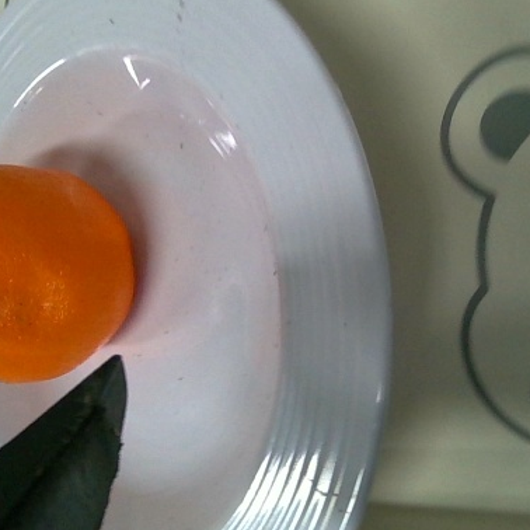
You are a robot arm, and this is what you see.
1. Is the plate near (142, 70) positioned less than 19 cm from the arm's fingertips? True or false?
true
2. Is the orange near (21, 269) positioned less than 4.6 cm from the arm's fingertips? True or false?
false
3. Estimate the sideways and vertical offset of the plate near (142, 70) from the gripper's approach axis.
4.8 cm to the left / 3.1 cm up
